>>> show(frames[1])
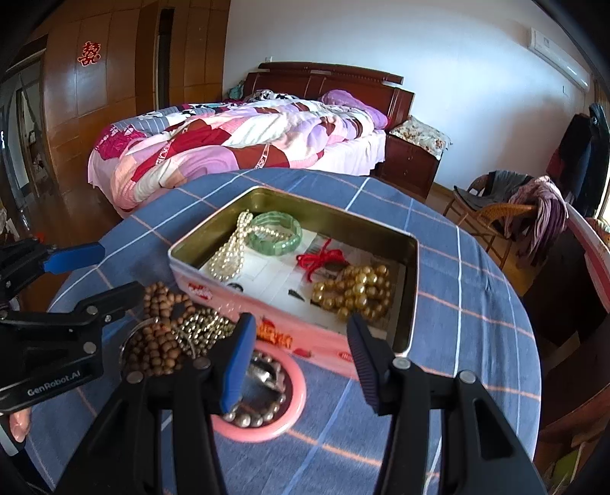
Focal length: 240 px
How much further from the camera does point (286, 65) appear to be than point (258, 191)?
Close to 175.6 centimeters.

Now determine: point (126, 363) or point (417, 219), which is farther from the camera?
I think point (417, 219).

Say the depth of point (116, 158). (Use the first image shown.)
Around 88.0 centimeters.

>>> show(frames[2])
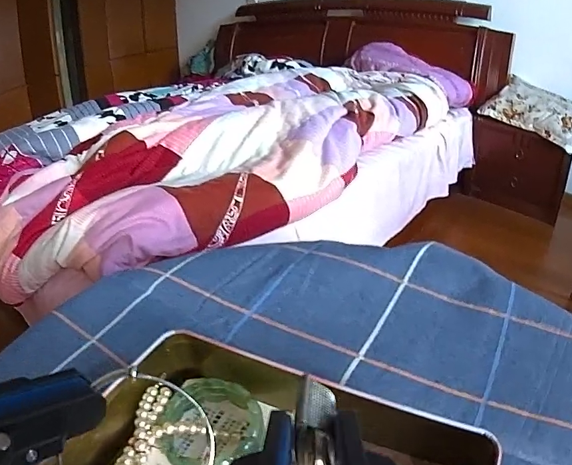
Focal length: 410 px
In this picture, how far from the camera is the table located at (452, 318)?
It's roughly 28.7 centimeters from the lens.

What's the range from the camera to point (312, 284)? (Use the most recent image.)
Around 32.6 centimeters.

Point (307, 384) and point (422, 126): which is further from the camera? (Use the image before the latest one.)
The more distant is point (422, 126).

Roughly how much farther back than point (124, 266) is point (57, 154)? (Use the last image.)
About 52.8 centimeters further away.

